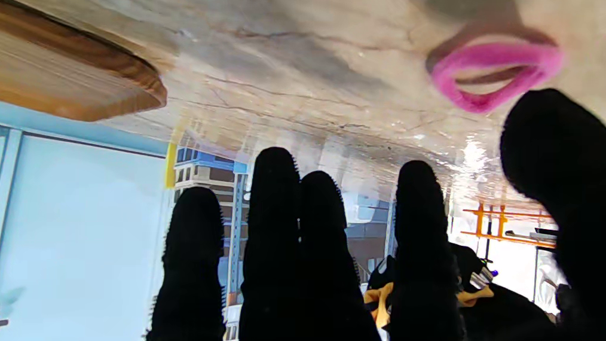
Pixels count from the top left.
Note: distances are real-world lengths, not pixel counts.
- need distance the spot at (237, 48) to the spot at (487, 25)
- 9.4 centimeters
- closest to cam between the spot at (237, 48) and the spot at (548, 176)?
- The spot at (548, 176)
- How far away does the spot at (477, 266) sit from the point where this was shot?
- 25.7 centimeters
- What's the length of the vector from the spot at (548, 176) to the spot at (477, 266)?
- 23.5 centimeters
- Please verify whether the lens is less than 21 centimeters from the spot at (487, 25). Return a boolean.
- True
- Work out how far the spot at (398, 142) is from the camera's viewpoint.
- 22.8 centimeters
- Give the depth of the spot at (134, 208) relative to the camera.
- 46.0 centimeters
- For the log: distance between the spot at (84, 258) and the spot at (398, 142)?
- 40.3 centimeters
